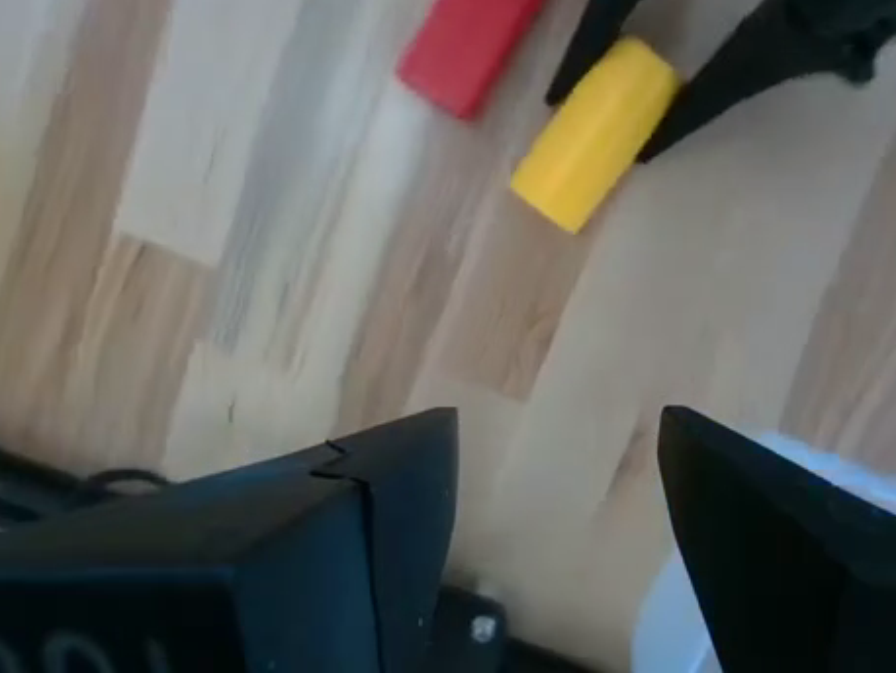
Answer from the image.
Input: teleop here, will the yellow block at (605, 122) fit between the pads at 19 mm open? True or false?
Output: False
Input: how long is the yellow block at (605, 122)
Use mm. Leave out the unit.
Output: 61
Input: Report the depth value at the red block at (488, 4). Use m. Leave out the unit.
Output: 0.215
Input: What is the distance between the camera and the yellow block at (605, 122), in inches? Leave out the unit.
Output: 8.0
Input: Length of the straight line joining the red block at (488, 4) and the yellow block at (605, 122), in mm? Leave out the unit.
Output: 59
